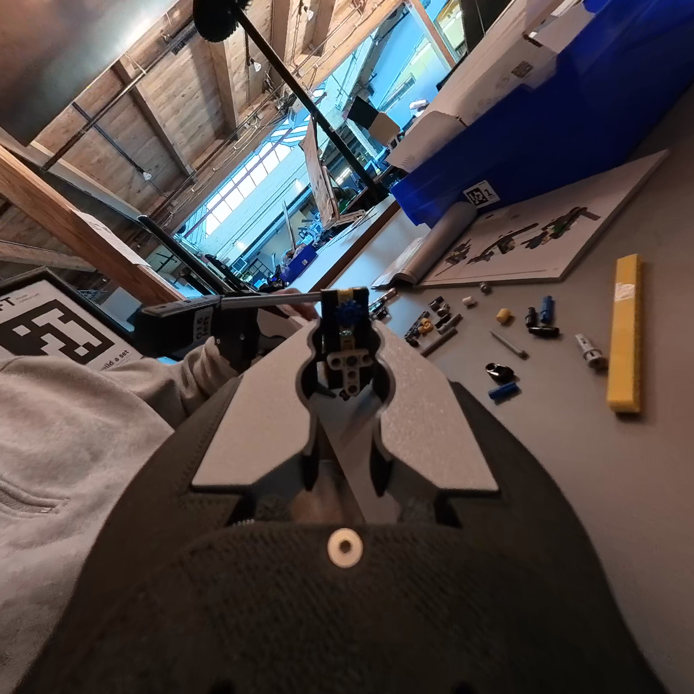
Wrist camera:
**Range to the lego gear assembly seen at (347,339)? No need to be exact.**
~146 millimeters

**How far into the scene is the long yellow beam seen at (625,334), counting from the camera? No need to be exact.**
~134 millimeters

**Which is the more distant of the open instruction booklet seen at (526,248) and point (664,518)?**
the open instruction booklet seen at (526,248)

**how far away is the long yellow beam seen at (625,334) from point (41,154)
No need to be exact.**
~4539 millimeters

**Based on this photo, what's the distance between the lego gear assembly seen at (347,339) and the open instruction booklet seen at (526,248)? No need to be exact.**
~203 millimeters

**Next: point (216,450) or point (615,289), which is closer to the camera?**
point (216,450)

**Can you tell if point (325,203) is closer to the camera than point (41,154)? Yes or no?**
yes

